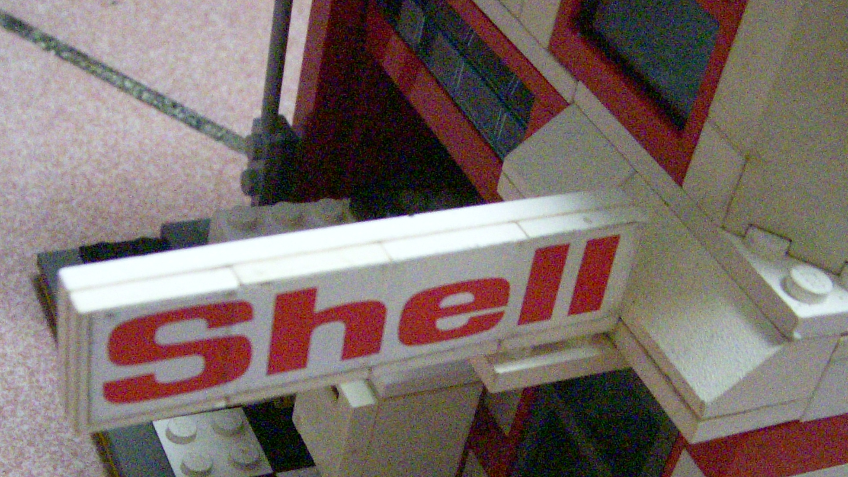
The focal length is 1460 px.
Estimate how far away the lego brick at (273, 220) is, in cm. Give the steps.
Endpoints: (209, 227), (349, 206)
Physical size ≈ 2.4 cm
Size in pixels = √((349 − 209)² + (227 − 206)²) = 142 px
Distance from the camera = focal length × physical size / size in pixels = 1460 × 2.4 / 142 = 24.7 cm
